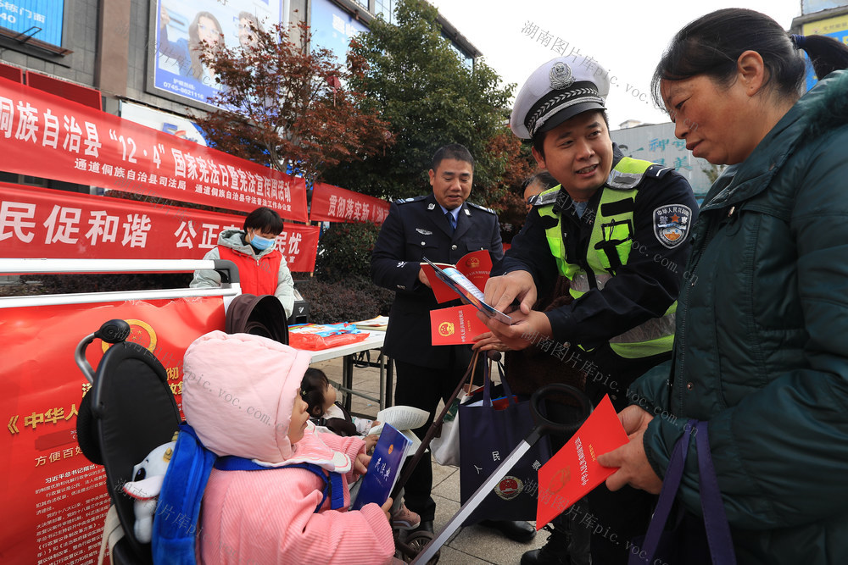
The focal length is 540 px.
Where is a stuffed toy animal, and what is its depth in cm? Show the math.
Position in the image: (148, 488)
Edge pixels: (136, 539), (175, 433)
Size in the image = √((175 - 136)² + (539 - 433)²) = 113 px
Real size ≈ 18.7 cm
Depth = focal length · real size / size in the image = 540 · 18.7 / 113 = 89.4 cm
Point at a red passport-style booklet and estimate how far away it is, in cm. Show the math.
Position in the image: (578, 463)
Edge pixels: (536, 528), (614, 409)
Size in the image = √((614 - 536)² + (528 - 409)²) = 142 px
Real size ≈ 22.0 cm
Depth = focal length · real size / size in the image = 540 · 22.0 / 142 = 83.7 cm
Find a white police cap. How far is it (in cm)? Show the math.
Position in the image: (559, 94)
Edge pixels: (510, 124), (603, 68)
Size in the image = √((603 - 510)² + (124 - 68)²) = 109 px
Real size ≈ 24.0 cm
Depth = focal length · real size / size in the image = 540 · 24.0 / 109 = 118.9 cm
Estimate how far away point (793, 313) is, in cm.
70.5
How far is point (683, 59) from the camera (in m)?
0.835
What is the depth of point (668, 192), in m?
1.121
